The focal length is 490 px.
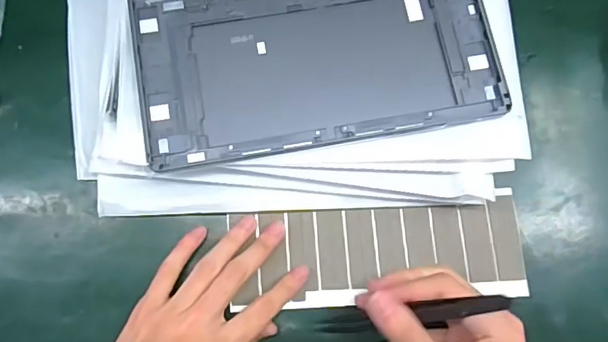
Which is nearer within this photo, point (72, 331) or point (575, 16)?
point (72, 331)

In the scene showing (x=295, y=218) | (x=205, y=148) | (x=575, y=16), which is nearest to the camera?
(x=205, y=148)

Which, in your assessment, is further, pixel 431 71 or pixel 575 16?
pixel 575 16

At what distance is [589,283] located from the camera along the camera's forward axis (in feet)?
1.269

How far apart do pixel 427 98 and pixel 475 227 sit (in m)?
0.108

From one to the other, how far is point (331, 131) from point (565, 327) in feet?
0.733

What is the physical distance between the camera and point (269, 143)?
13.29 inches

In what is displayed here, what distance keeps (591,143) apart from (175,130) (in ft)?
1.073

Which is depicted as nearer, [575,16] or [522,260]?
[522,260]

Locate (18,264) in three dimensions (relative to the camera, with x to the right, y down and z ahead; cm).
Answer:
(-20.9, 6.8, 34.8)

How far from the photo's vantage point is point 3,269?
0.346 metres

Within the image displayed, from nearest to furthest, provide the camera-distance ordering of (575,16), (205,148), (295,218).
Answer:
(205,148)
(295,218)
(575,16)

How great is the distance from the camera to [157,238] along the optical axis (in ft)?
1.228

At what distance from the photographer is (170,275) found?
336mm

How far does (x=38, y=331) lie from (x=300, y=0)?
0.998 ft

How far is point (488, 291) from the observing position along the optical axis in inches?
14.81

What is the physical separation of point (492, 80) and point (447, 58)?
3.5 cm

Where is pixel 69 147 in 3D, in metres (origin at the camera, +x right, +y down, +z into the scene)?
(-0.179, -0.018, 0.362)

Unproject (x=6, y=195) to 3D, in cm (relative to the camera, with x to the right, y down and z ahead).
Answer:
(-22.5, 1.8, 35.6)

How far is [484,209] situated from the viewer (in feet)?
1.263

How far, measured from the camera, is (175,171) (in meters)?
0.331

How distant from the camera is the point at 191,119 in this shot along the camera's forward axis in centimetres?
33.9

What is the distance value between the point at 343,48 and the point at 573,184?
0.209 m
